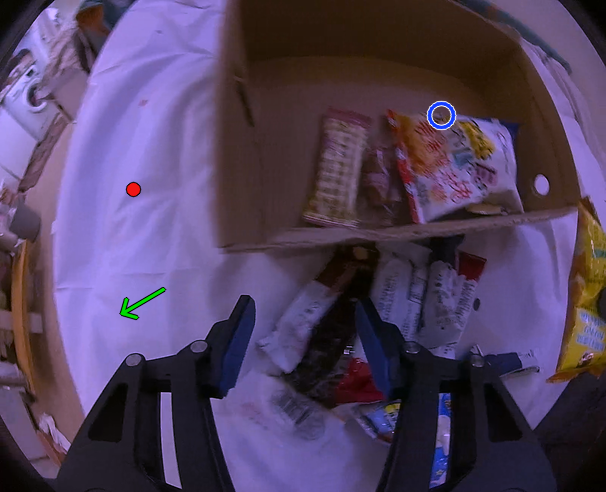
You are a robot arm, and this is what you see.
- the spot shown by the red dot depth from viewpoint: 16.7 cm
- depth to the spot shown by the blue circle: 13.6 cm
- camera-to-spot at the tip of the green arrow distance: 13.4 cm
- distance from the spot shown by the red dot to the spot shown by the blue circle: 26.6 cm
